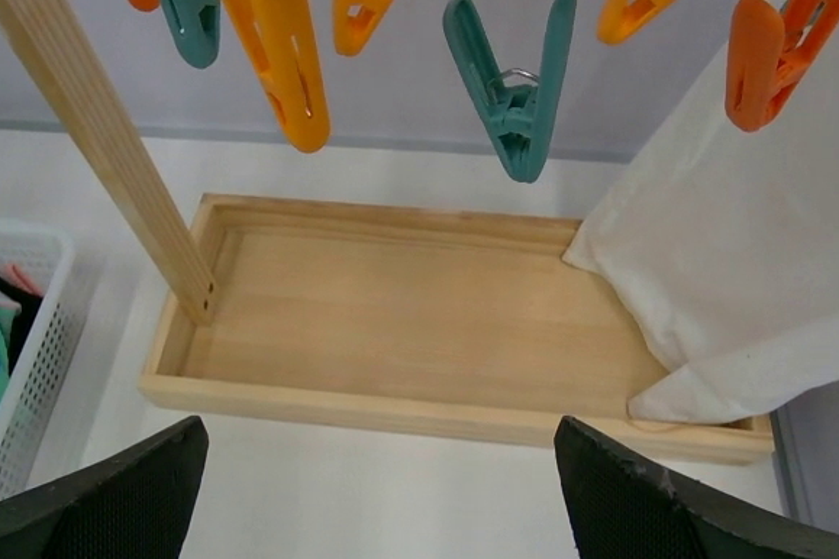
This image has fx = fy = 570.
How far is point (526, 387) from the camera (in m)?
0.561
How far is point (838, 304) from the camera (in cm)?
34.9
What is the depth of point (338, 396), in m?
0.512
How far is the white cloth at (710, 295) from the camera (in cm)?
44.9
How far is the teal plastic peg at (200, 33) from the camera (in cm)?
20.2
